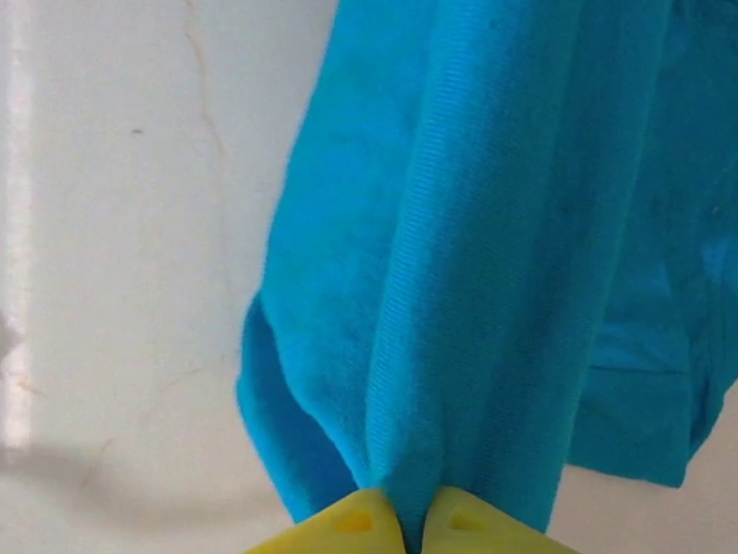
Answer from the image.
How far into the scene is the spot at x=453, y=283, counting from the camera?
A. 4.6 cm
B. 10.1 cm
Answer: B
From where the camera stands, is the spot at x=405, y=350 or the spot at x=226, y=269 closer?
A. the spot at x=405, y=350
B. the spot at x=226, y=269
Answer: A
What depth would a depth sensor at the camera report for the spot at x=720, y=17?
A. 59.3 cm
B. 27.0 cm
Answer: B
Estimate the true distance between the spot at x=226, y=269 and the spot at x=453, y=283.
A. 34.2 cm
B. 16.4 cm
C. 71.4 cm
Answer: B
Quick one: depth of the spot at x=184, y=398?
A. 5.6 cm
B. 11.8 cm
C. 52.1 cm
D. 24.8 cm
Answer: D
